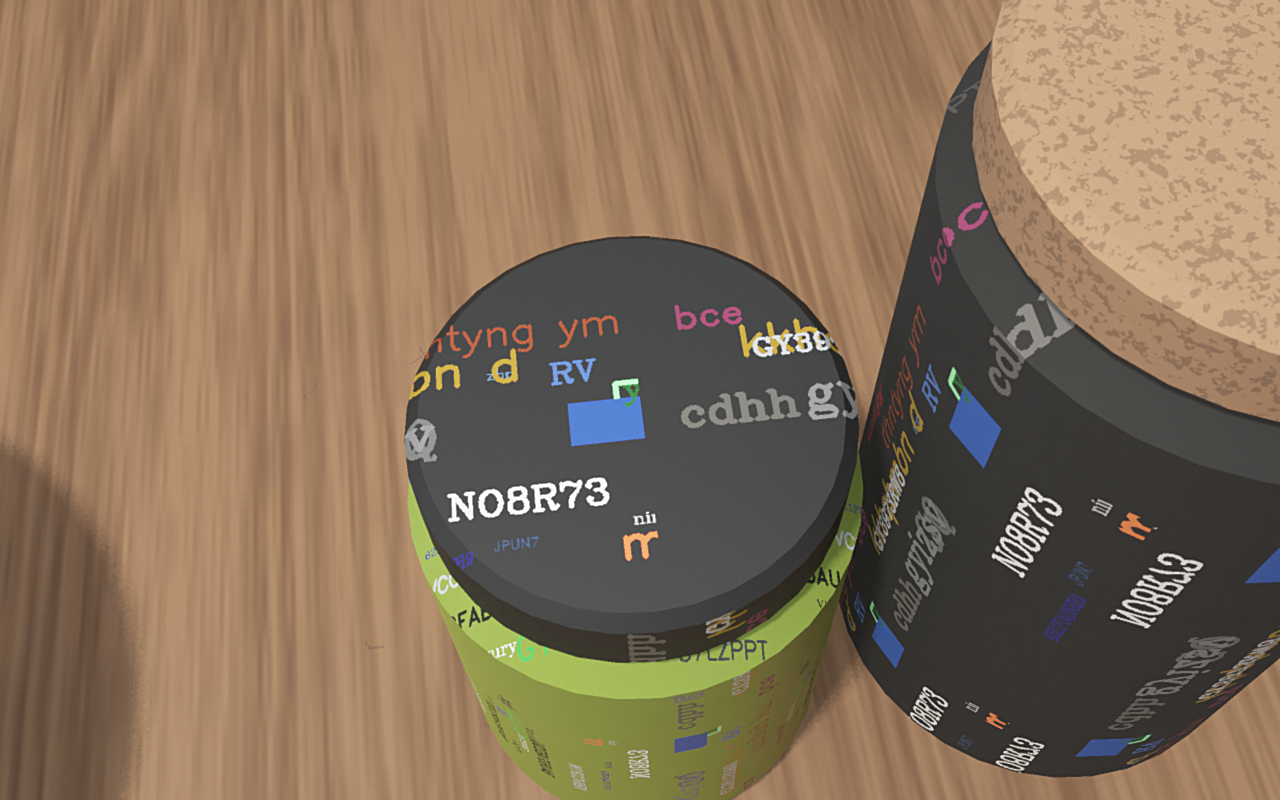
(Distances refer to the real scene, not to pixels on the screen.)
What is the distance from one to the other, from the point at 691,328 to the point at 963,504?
4.5 centimetres

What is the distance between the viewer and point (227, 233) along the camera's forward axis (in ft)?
1.048

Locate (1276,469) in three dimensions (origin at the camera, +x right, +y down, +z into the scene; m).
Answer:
(0.068, 0.007, 0.140)

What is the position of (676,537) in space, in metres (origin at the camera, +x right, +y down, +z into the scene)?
(0.005, 0.018, 0.168)

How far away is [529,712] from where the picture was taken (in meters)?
0.198

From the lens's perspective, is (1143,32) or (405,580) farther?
(405,580)

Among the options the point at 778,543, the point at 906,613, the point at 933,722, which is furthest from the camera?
the point at 933,722

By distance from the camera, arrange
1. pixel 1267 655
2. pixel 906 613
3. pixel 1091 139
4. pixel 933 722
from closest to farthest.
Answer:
pixel 1091 139
pixel 1267 655
pixel 906 613
pixel 933 722

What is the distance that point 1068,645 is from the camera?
191 mm

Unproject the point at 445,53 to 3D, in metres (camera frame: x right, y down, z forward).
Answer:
(-0.051, -0.091, 0.347)

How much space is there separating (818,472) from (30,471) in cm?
19.4

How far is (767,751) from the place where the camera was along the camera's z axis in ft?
0.757

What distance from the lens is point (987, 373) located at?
158mm

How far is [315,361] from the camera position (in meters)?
0.300

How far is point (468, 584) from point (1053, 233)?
8.5 centimetres

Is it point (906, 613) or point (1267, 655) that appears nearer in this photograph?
point (1267, 655)

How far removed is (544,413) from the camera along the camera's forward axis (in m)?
0.178

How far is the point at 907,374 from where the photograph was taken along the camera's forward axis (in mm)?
185

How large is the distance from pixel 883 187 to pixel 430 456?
180 millimetres

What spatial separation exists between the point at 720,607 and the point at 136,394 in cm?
18.3

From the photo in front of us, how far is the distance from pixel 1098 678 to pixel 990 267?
7.8cm

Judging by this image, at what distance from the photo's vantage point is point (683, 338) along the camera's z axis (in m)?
0.183

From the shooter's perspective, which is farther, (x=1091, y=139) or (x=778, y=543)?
(x=778, y=543)
